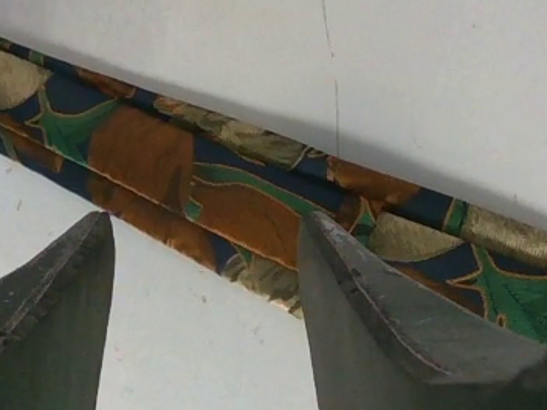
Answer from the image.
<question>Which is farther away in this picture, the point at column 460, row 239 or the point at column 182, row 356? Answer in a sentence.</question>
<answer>The point at column 182, row 356, it's more distant.</answer>
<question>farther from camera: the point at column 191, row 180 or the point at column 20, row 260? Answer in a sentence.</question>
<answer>The point at column 20, row 260 is further.</answer>
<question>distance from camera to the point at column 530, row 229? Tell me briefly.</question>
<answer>Estimated at 8.8 inches.</answer>
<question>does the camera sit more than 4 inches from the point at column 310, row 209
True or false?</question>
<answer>true</answer>
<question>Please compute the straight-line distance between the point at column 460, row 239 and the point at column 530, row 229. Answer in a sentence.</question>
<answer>My estimate is 0.8 inches.</answer>
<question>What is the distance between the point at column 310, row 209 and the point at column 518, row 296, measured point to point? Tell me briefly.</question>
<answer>Looks like 2.8 inches.</answer>
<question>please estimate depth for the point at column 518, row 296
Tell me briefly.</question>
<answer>Roughly 8.7 inches.</answer>
